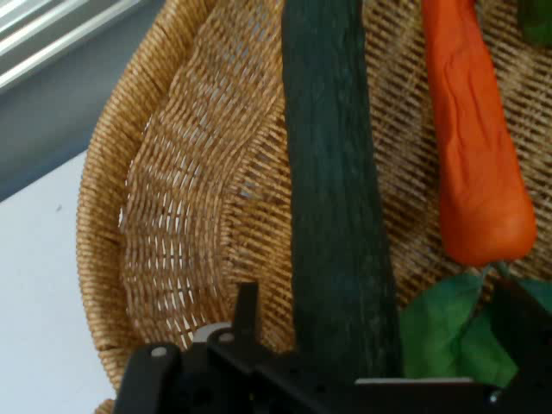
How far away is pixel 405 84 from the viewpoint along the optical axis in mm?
283

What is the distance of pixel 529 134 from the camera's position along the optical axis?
0.266 metres

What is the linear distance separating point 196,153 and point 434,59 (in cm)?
13.0

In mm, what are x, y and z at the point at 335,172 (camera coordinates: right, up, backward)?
(22, 13, -195)

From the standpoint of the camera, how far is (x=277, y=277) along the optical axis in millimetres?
281

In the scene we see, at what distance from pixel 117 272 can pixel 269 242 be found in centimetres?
8.0

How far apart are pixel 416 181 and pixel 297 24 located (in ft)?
0.346

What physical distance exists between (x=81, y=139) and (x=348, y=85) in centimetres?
52.3

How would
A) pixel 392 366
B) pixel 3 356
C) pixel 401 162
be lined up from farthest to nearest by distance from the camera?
pixel 3 356 > pixel 401 162 > pixel 392 366

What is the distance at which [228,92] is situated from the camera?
0.285 metres

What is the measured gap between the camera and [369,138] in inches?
8.12

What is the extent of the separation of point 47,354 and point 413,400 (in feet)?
0.909

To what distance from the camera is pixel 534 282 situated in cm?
22.7

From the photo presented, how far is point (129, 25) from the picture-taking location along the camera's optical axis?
1.611 feet

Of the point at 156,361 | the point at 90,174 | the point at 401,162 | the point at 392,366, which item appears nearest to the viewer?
the point at 156,361

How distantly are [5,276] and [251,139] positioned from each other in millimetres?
185

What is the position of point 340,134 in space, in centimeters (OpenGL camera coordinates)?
(2.4, 2.8, -19.9)

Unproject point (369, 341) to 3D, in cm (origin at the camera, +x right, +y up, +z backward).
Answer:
(3.2, -4.6, -17.8)

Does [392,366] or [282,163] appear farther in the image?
[282,163]

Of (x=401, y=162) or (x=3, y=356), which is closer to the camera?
(x=401, y=162)

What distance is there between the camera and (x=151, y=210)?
0.267m

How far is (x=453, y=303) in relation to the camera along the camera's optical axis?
0.715 feet
